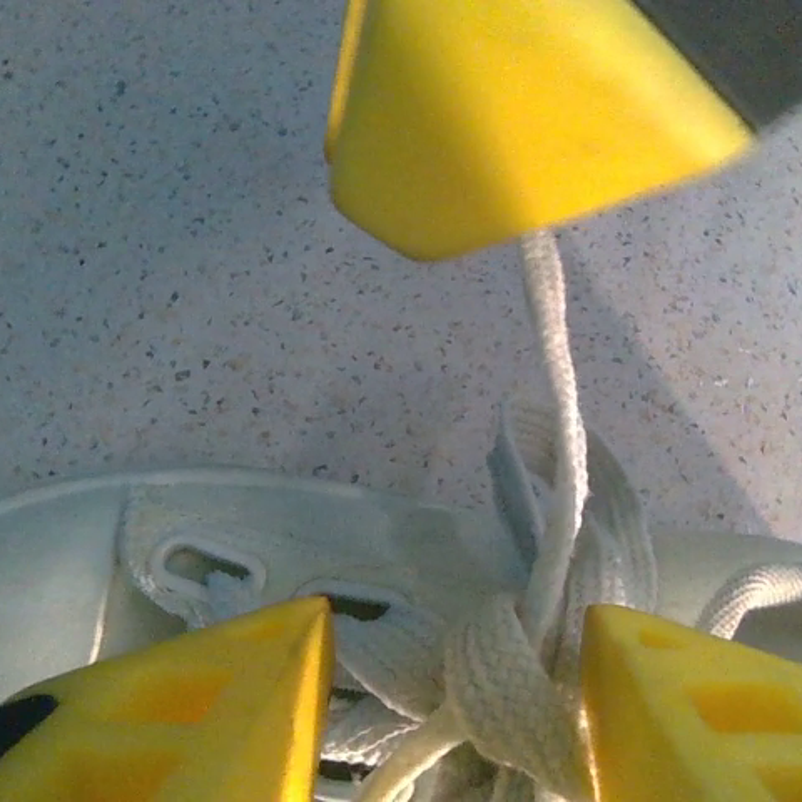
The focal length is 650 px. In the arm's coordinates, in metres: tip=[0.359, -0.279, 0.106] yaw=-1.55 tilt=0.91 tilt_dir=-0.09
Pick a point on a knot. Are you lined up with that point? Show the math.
Knot: at (508, 709)
Going straight down, the gripper lands at: (456, 639)
Error right in the image ≈ 0.007 m
Error up in the image ≈ -0.009 m
Image right, in the arm's axes = (cos(yaw), sin(yaw)) = (cos(-1.55), sin(-1.55)) = (0.021, -1.000)
Image up, in the arm's axes = (-sin(yaw), cos(yaw)) = (1.000, 0.021)
Move = error right × image right + error up × image up = 0.007 × (0.021, -1.000) + (-0.009) × (1.000, 0.021) = (-0.009, -0.007) m
Target = tip + move = (0.359, -0.279) + (-0.009, -0.007) = (0.350, -0.286) m
Distance to move = √((-0.009)² + (-0.007)²) = 0.011 m
Lined up (within 0.02 m)? 0.011 < 0.02, so yes
